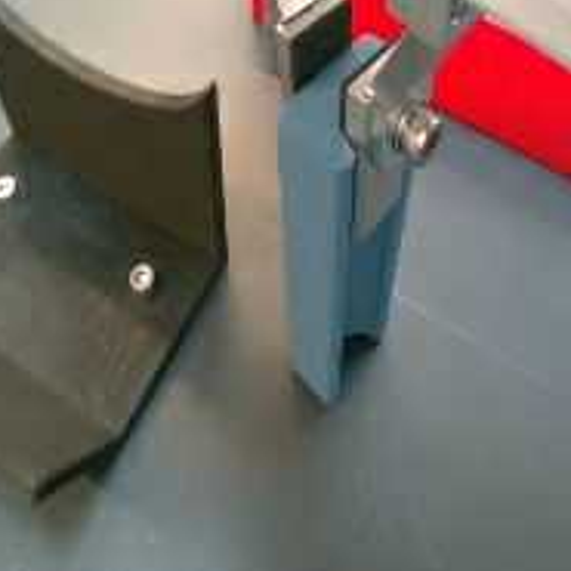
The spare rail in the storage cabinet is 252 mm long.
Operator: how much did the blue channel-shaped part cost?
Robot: I can't tell its cost from a photo.
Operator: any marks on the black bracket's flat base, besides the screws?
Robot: Yes, it has small light specks and scuffs on it.
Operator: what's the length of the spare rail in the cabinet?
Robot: 252 mm
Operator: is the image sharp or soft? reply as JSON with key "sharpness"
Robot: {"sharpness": "soft"}
Operator: Give me the direct distance from the surface at x=449, y=378 to the spot at x=72, y=248. (Unit: mm) Format: JSON
Robot: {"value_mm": 169}
